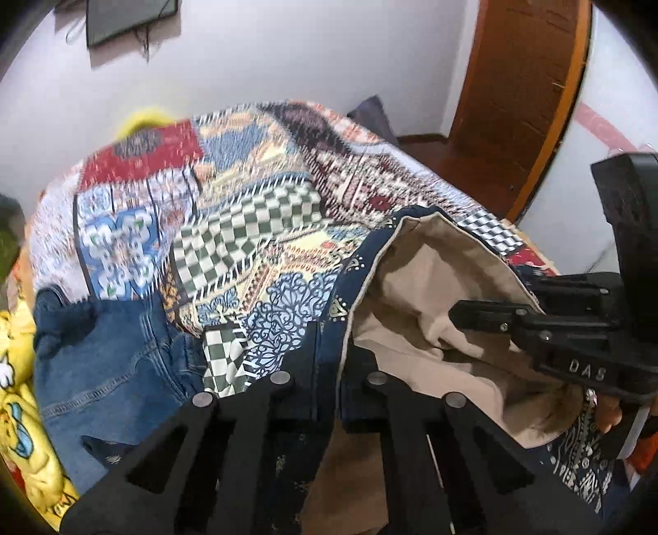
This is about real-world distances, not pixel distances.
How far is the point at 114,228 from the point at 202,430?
33.7 centimetres

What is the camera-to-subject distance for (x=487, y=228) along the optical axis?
33.0 cm

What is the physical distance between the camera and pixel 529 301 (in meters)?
0.110

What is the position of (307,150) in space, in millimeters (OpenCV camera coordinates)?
(-35, -178, 366)

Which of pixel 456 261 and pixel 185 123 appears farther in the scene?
pixel 185 123

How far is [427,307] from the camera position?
13.5cm

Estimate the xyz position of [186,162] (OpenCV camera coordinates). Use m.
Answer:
(-0.239, -0.170, 0.346)

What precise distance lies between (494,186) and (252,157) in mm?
1818

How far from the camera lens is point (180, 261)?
0.249 metres

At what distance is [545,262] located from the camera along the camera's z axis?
280 millimetres

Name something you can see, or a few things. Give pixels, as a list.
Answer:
- wooden door (522, 82)
- yellow cartoon cloth (25, 412)
- large navy printed garment (329, 288)

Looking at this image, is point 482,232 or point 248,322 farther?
point 482,232

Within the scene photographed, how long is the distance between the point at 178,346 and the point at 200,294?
0.205ft

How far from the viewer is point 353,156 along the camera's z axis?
1.409ft

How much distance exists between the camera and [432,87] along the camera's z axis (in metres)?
1.386

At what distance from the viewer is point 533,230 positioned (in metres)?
0.933

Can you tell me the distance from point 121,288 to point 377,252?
13.17 inches

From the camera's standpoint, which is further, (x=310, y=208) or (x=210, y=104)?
(x=210, y=104)
